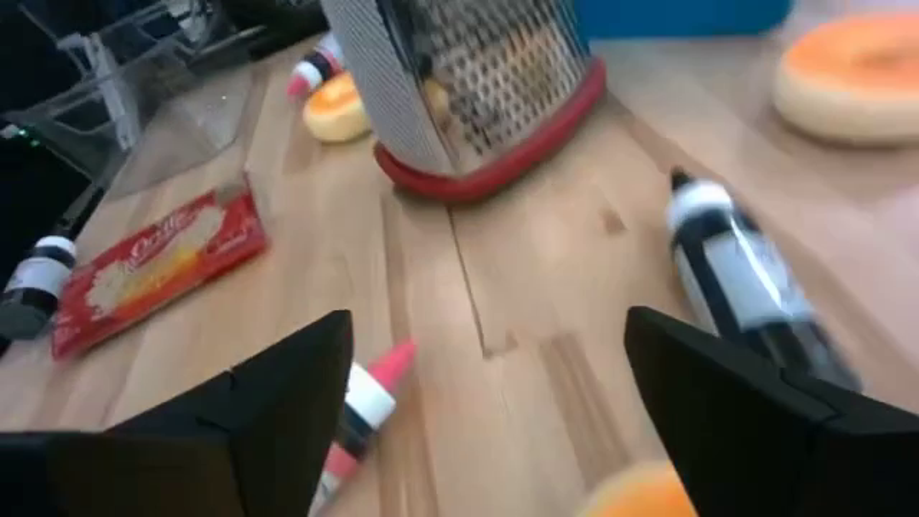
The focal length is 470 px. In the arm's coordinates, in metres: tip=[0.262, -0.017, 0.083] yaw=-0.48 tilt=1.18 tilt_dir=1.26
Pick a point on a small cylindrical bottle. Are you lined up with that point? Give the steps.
Small cylindrical bottle: at (751, 308)
Going straight down, the gripper lands at: (579, 476)
Error right in the picture ≈ 0.071 m
Error up in the picture ≈ 0.036 m
Picture right, in the arm's axes = (cos(yaw), sin(yaw)) = (cos(-0.48), sin(-0.48)) = (0.887, -0.462)
Picture up, in the arm's axes = (-sin(yaw), cos(yaw)) = (0.462, 0.887)
Move = error right × picture right + error up × picture up = 0.071 × (0.887, -0.462) + 0.036 × (0.462, 0.887) = (0.080, -0.001) m
Goal = tip + move = (0.262, -0.017) + (0.080, -0.001) = (0.342, -0.018) m
Distance to move = √(0.080² + (-0.001)²) = 0.080 m
Lined up (within 0.02 m)? 0.080 ≥ 0.02, so no
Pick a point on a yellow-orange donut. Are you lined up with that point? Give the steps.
Yellow-orange donut: at (847, 79)
Going straight down, the gripper lands at: (579, 476)
Error right in the picture ≈ 0.157 m
Error up in the picture ≈ 0.148 m
Picture right, in the arm's axes = (cos(yaw), sin(yaw)) = (cos(-0.48), sin(-0.48)) = (0.887, -0.462)
Picture up, in the arm's axes = (-sin(yaw), cos(yaw)) = (0.462, 0.887)
Move = error right × picture right + error up × picture up = 0.157 × (0.887, -0.462) + 0.148 × (0.462, 0.887) = (0.208, 0.059) m
Goal = tip + move = (0.262, -0.017) + (0.208, 0.059) = (0.470, 0.042) m
Distance to move = √(0.208² + 0.059²) = 0.216 m
Lined up (within 0.02 m)? 0.216 ≥ 0.02, so no
